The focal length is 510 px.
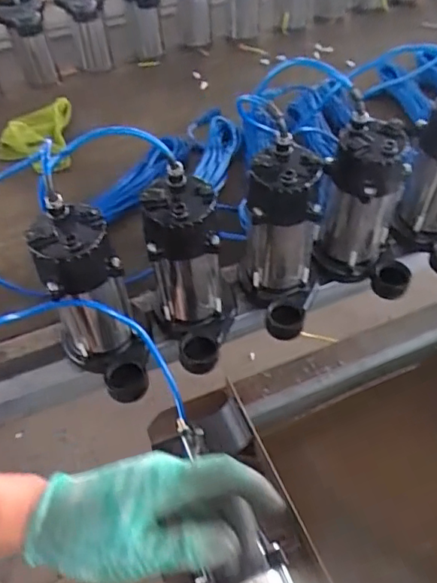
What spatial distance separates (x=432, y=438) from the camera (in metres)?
0.78

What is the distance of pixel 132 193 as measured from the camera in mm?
941

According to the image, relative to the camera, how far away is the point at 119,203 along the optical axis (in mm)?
911

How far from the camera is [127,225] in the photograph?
0.88m

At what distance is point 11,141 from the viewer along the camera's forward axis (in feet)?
3.64

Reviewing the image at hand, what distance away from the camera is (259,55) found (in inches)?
51.25

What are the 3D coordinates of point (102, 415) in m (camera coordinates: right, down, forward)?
(-0.176, 0.189, 0.784)

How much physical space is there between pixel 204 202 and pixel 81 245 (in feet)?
0.49

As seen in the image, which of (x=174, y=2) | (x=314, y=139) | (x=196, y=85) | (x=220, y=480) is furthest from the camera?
(x=174, y=2)

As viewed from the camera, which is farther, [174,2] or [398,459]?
[174,2]

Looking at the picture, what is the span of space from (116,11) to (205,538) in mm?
1416

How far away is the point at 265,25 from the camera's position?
147.1 cm

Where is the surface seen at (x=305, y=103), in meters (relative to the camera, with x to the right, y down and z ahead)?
(0.182, -0.393, 1.068)

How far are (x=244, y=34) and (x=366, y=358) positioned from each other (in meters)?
1.09

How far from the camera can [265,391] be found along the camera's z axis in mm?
697

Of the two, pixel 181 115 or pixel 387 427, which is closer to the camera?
pixel 387 427

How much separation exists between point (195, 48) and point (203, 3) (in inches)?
4.13

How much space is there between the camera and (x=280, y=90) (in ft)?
3.46

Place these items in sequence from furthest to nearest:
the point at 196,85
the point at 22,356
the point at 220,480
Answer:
the point at 196,85
the point at 22,356
the point at 220,480

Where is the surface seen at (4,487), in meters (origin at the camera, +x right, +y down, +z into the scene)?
(-0.144, 0.132, 0.348)

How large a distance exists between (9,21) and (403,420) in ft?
3.96

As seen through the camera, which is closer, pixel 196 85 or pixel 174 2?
pixel 196 85
